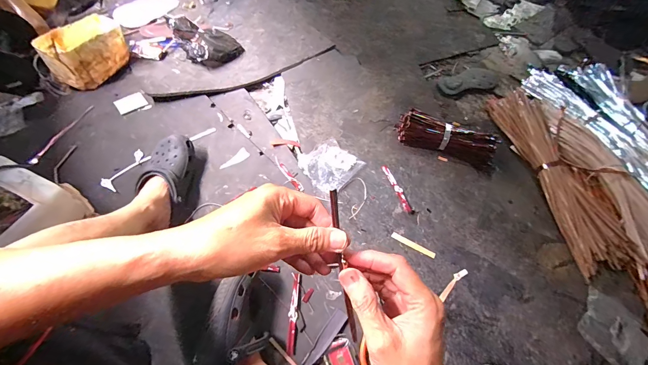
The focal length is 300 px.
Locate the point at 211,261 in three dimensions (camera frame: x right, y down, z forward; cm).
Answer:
(-8.1, 5.7, 21.8)

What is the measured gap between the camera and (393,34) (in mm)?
1018

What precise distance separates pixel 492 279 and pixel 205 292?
0.586 m

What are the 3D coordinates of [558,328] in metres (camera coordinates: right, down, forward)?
(0.458, 0.286, 0.591)

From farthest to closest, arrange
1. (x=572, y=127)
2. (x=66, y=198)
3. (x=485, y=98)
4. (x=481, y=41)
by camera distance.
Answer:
(x=481, y=41)
(x=485, y=98)
(x=572, y=127)
(x=66, y=198)

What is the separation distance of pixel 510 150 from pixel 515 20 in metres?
0.688

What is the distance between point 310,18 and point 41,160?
87.3 centimetres

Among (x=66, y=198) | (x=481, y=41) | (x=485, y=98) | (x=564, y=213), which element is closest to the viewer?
(x=66, y=198)

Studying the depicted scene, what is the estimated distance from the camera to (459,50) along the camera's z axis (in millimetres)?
1042

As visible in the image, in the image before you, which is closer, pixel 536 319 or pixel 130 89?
pixel 536 319

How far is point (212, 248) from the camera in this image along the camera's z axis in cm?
21.9

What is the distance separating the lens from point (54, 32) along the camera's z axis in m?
0.782

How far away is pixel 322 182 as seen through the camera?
0.712 meters

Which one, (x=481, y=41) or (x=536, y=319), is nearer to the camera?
(x=536, y=319)

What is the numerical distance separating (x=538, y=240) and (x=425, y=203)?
271mm

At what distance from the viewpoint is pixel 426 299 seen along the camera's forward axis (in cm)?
24.7

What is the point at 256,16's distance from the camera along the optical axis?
1089 mm

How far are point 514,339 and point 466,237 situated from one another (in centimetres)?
20.7

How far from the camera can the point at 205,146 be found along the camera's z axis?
76.9cm

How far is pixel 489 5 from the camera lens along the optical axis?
1.233 m

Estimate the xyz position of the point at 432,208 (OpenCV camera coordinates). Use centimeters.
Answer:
(25.5, 6.0, 71.3)

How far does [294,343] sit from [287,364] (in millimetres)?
38

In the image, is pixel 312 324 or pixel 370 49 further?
pixel 370 49
